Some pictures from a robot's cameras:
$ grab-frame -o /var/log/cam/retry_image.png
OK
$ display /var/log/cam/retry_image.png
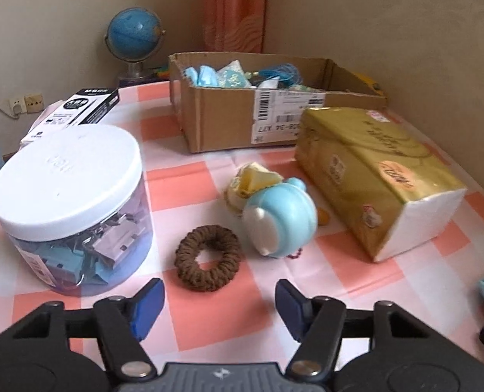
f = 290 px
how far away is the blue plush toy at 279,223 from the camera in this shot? The depth of the blue plush toy at 279,223 is 165 mm.
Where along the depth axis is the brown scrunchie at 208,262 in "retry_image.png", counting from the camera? The depth at the brown scrunchie at 208,262 in "retry_image.png" is 186 mm.
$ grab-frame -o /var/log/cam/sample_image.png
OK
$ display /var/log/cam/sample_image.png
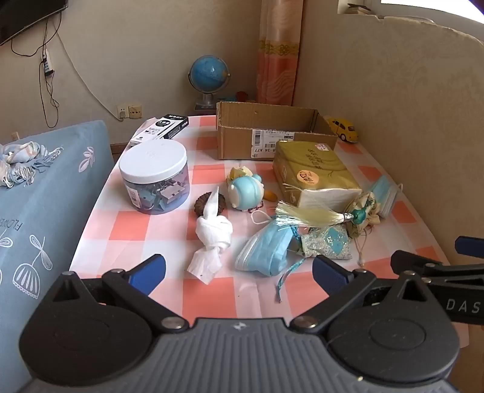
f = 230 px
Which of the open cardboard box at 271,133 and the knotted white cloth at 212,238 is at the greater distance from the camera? Comparing the open cardboard box at 271,133 with the knotted white cloth at 212,238, the object at greater depth is the open cardboard box.
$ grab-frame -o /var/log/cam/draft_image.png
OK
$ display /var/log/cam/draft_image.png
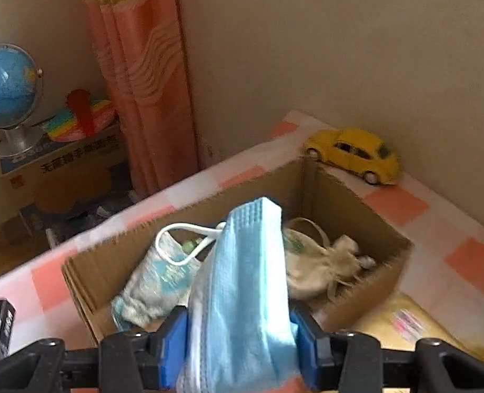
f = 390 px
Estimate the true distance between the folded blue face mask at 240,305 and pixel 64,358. The real-world distance between the folded blue face mask at 240,305 and pixel 64,358 is approximately 64 mm.
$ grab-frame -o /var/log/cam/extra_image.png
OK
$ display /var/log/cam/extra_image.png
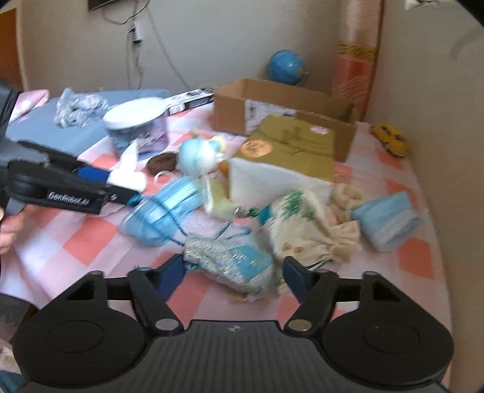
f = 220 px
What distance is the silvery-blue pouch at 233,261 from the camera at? The distance from the camera to the silvery-blue pouch at 233,261 is 144 mm.
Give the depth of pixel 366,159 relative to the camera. Pixel 366,159 is at a depth of 329 mm.
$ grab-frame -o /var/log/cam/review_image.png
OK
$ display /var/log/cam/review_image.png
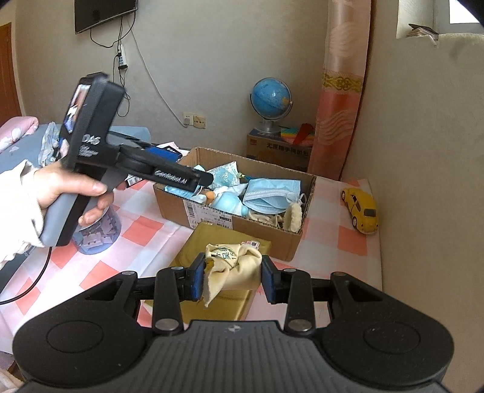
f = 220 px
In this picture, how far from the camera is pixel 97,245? From the lens, pixel 97,245 is about 307 mm away.
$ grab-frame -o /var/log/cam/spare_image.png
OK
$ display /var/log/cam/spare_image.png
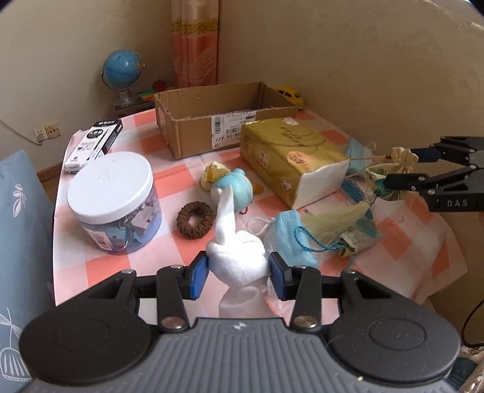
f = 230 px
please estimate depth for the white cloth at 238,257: Seen from the camera, the white cloth at 238,257 lies at a depth of 132 mm.
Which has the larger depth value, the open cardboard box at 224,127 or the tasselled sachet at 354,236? Of the pair the open cardboard box at 224,127 and the tasselled sachet at 354,236, the one farther out is the open cardboard box.
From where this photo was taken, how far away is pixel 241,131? Pixel 241,131 lies at roughly 320 mm from the camera.
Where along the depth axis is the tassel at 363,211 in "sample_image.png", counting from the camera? The tassel at 363,211 in "sample_image.png" sits 247 mm from the camera.
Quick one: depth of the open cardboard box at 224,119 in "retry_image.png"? From the lens, the open cardboard box at 224,119 in "retry_image.png" is about 257 mm away.
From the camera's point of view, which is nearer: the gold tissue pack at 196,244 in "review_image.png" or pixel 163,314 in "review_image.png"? Checking the gold tissue pack at 196,244 in "review_image.png" against pixel 163,314 in "review_image.png", the one with less depth is pixel 163,314 in "review_image.png".
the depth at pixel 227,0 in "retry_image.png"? The depth at pixel 227,0 in "retry_image.png" is 702 mm.
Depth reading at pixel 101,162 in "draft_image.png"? Pixel 101,162 in "draft_image.png" sits 970 mm from the camera.
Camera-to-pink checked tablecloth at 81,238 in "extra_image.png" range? Measured from the camera, the pink checked tablecloth at 81,238 in "extra_image.png" is 200 mm away.
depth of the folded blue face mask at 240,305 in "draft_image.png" From where the picture was taken, the folded blue face mask at 240,305 in "draft_image.png" is about 132 mm away.
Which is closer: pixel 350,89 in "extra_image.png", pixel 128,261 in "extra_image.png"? Of pixel 128,261 in "extra_image.png" and pixel 350,89 in "extra_image.png", the one nearer the lens is pixel 128,261 in "extra_image.png".
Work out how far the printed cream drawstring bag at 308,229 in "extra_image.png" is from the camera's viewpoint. The printed cream drawstring bag at 308,229 in "extra_image.png" appears at a camera distance of 175 mm.
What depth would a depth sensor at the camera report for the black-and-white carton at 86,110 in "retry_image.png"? Judging by eye, the black-and-white carton at 86,110 in "retry_image.png" is 312 mm from the camera.
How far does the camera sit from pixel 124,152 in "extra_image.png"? From the lens, pixel 124,152 in "extra_image.png" is about 229 mm away.
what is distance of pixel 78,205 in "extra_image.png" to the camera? From the lens, pixel 78,205 in "extra_image.png" is about 145 mm away.
